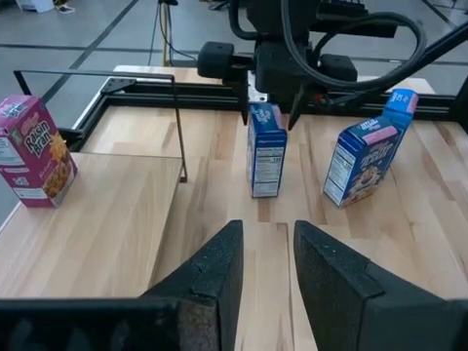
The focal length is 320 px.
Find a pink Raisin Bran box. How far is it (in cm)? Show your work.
Position in the image: (26, 151)
Edges: (1, 175), (57, 131)
Size in the image = √((57 − 1)² + (175 − 131)²) = 71 px
True size ≈ 8.0 cm
Distance = focal length × true size / size in the image = 320 × 8.0 / 71 = 36.1 cm
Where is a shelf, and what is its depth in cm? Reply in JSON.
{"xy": [111, 219], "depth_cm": 39.5}
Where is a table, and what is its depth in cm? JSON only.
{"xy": [265, 244], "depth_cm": 42.5}
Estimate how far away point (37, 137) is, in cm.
36.6
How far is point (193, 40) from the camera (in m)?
2.959
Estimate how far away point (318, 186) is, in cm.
50.1
